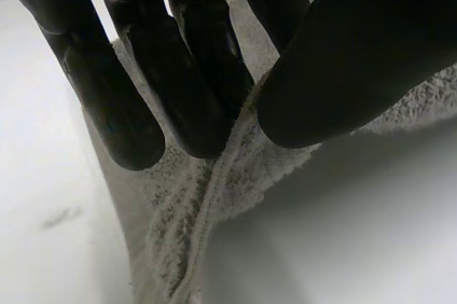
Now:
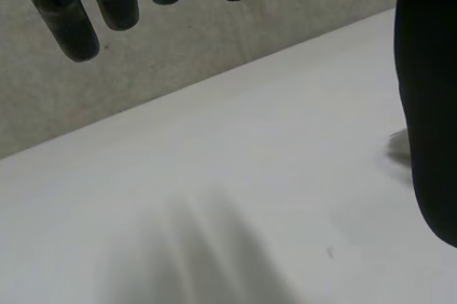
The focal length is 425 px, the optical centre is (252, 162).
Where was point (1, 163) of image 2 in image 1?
out of view
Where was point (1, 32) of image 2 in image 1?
out of view
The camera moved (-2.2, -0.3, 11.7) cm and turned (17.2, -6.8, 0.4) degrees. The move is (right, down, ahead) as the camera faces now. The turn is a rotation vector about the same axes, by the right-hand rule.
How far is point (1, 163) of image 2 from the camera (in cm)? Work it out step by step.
In image 1: out of view, so can't triangulate
Depth by eye ≈ 60.4 cm
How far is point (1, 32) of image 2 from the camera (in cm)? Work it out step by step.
In image 1: out of view, so can't triangulate
Depth by eye ≈ 58.1 cm
